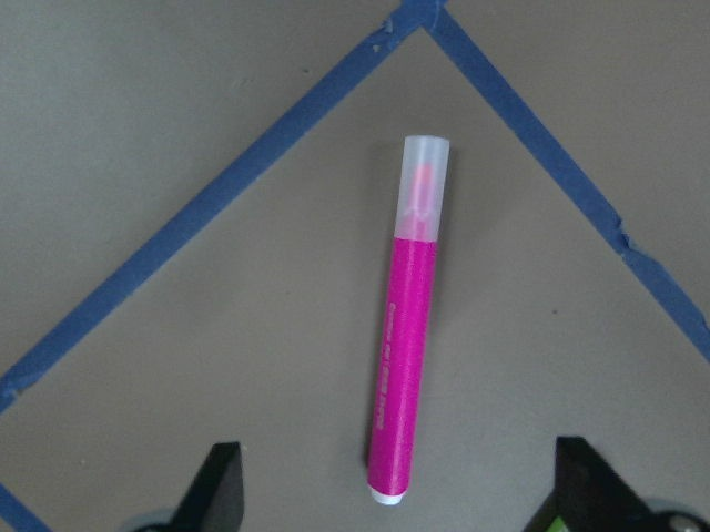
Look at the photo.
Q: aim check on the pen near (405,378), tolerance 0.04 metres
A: Yes
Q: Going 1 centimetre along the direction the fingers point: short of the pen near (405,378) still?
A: Yes
